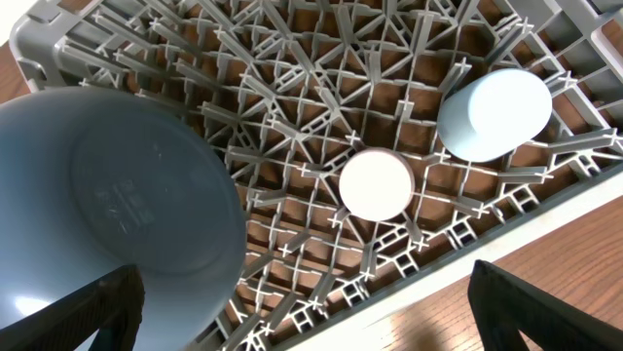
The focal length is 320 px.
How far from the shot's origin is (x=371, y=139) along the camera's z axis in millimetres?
357

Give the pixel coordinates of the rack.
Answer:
(291, 58)

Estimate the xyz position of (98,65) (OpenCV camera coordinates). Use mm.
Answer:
(-266, -137, 398)

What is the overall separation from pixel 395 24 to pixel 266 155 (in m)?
0.207

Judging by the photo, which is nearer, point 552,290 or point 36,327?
point 36,327

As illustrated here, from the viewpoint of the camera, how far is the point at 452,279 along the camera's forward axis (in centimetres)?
31.7

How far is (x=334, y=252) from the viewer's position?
1.137 ft

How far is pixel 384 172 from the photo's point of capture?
0.839 feet

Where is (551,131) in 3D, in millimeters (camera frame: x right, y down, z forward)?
(241, -42, 310)

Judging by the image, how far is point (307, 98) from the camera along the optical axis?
1.175 feet

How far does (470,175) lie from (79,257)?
0.337m

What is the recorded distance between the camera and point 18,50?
0.358 meters

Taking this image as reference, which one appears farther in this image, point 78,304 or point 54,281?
point 54,281

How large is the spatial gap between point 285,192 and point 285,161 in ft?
0.121

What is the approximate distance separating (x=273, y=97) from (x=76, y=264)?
0.275 m

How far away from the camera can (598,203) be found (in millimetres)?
286

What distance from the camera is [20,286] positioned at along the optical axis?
13.0cm

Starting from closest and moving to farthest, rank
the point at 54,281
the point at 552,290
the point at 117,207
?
the point at 54,281 < the point at 117,207 < the point at 552,290
